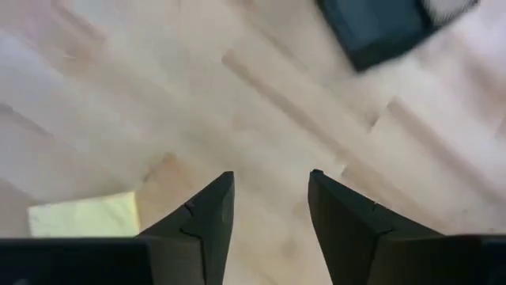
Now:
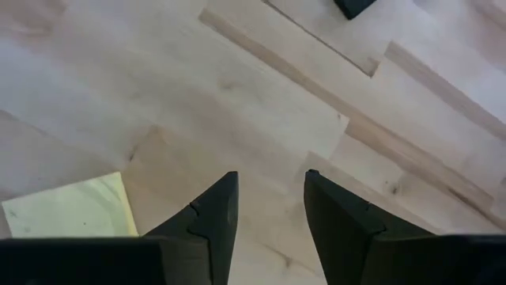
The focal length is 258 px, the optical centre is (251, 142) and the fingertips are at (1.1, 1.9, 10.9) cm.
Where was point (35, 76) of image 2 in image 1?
[71, 99]
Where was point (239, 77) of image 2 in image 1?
[252, 119]
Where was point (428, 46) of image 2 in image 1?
[427, 104]
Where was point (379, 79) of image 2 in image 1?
[378, 131]
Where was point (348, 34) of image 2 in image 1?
[354, 86]
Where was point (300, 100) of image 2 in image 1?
[304, 144]
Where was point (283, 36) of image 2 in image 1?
[295, 84]
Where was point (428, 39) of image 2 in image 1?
[427, 98]
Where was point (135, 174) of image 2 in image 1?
[148, 195]
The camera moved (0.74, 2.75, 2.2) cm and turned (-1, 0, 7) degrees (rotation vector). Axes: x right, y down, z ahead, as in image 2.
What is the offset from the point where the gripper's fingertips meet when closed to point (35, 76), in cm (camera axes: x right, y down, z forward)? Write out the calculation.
Match in image 1: (71, 99)
Lens distortion: small
With the camera's turn undone = (71, 99) rotated by (1, 0, -7) degrees = (66, 117)
Shift in y = 117 - 76 = 41 px
Pixels from centre = 117 - 142 = -25 px
Depth = (focal length * move down - pixels from centre * move ahead) / shift = (258 * 2.75 - (-25) * 2.2) / 41 = (709.5 - (-55)) / 41 = 764.5 / 41 = 18.6 cm
Right of the camera ~ -15.8 cm
Down from the camera ~ -4.9 cm
Offset = (right, down, depth) - fingertips = (-15.8, -4.9, 18.6) - (1.1, 1.9, 10.9) = (-16.9, -6.8, 7.7) cm
Between the fingers? no
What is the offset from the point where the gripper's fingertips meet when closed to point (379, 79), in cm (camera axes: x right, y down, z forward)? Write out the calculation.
Match in image 1: (378, 131)
Lens distortion: small
With the camera's turn undone = (378, 131) rotated by (1, 0, -7) degrees = (376, 111)
Shift in y = 111 - 79 = 32 px
Pixels from centre = 111 - 142 = -31 px
Depth = (focal length * move down - pixels from centre * move ahead) / shift = (258 * 2.75 - (-31) * 2.2) / 32 = (709.5 - (-68.2)) / 32 = 777.7 / 32 = 24.3 cm
Right of the camera ~ 12.2 cm
Down from the camera ~ -6.0 cm
Offset = (right, down, depth) - fingertips = (12.2, -6.0, 24.3) - (1.1, 1.9, 10.9) = (11.1, -7.9, 13.4) cm
Between the fingers? no
